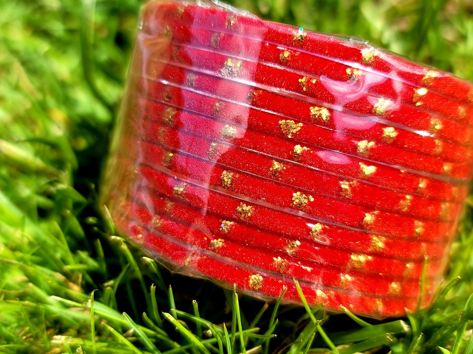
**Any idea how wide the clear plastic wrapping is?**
Probably around 0.065 meters.

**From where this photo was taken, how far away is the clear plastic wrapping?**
Depth: 0.177 meters.

